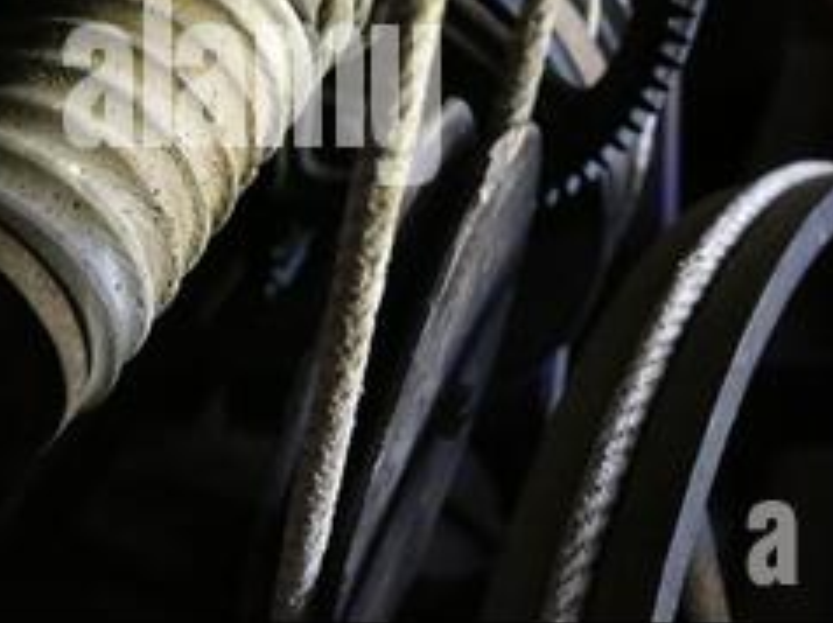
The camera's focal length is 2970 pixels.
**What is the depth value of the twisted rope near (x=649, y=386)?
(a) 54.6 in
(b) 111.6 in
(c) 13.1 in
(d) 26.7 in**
a

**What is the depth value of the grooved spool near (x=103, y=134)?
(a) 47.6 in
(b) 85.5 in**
a

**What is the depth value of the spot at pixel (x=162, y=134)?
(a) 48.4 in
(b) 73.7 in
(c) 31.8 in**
a

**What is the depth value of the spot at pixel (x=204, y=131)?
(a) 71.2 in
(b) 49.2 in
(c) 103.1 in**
b

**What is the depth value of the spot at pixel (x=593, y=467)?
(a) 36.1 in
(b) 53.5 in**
b

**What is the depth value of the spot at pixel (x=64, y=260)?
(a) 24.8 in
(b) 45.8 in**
b

